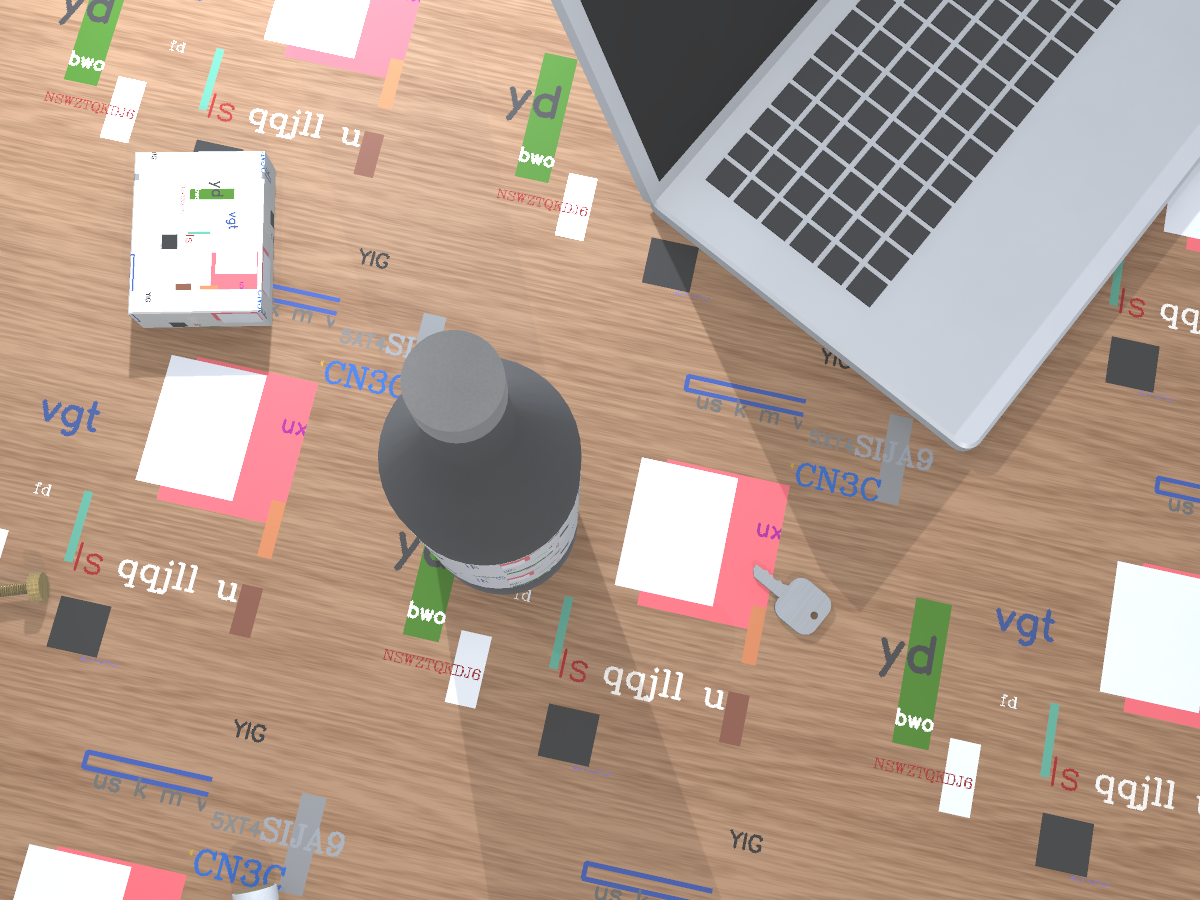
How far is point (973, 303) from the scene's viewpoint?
0.678 m

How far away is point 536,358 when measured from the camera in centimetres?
67.8

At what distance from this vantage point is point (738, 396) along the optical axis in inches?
26.66

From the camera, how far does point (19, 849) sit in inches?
24.62

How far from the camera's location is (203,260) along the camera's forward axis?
25.85 inches

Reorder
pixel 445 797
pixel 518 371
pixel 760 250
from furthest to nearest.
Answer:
pixel 760 250 → pixel 445 797 → pixel 518 371

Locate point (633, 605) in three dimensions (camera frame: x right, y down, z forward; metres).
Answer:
(0.017, 0.079, 0.655)

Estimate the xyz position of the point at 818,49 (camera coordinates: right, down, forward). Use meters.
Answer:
(0.120, -0.219, 0.702)

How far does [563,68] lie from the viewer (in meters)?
0.710

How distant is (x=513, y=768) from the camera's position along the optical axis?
0.638m

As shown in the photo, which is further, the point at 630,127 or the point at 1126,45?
the point at 1126,45

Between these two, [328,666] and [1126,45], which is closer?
[328,666]

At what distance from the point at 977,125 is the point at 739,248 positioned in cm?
14.9

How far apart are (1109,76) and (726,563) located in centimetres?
34.3

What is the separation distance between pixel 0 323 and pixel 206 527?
0.157 meters

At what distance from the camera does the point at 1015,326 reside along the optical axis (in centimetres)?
67.6

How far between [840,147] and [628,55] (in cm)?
14.5
